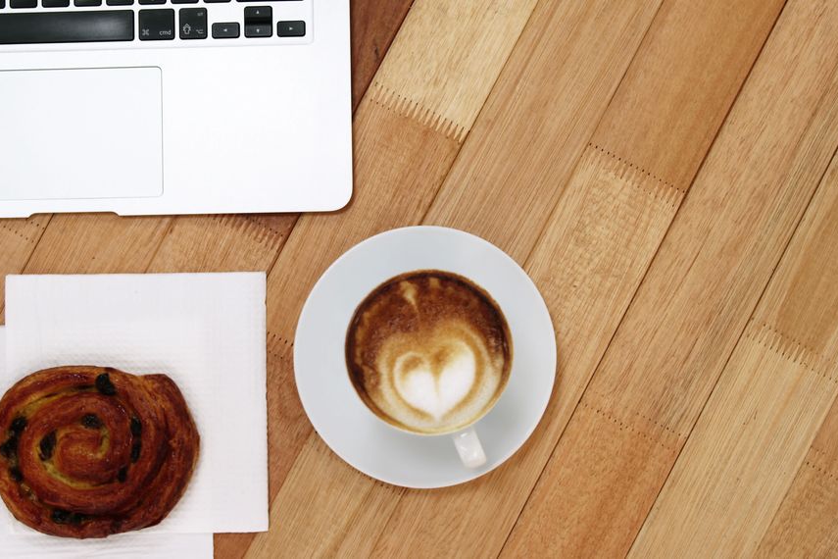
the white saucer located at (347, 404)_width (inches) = 6
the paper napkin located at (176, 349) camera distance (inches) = 25
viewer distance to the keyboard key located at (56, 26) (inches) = 23
